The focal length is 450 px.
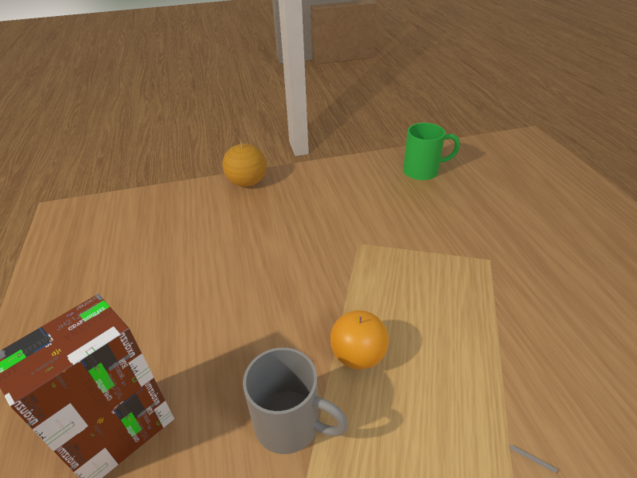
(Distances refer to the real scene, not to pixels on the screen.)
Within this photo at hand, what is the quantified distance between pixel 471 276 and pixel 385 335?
20.9cm

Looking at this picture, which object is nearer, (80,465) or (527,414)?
(80,465)

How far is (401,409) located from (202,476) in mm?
227

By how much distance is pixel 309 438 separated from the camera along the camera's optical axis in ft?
1.568

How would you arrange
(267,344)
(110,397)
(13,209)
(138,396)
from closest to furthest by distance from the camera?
(110,397) → (138,396) → (267,344) → (13,209)

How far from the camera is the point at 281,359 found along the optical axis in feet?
1.589

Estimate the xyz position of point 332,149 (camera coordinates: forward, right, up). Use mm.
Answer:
(2143, 67, 431)

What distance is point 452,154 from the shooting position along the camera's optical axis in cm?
86.2

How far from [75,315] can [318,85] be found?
2522mm

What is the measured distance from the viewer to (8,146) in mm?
2247

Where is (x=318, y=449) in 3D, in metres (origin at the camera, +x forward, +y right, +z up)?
(0.480, 0.000, -0.227)

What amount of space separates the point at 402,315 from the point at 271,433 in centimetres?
24.9

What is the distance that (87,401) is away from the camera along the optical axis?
402 mm

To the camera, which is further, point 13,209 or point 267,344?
point 13,209

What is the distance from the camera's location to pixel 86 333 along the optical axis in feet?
1.294

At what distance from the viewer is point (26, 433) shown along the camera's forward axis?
502 millimetres

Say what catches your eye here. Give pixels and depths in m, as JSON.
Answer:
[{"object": "mug", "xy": [285, 390], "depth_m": 0.527}, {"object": "box", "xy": [84, 388], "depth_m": 0.392}]

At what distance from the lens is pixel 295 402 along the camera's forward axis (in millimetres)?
517
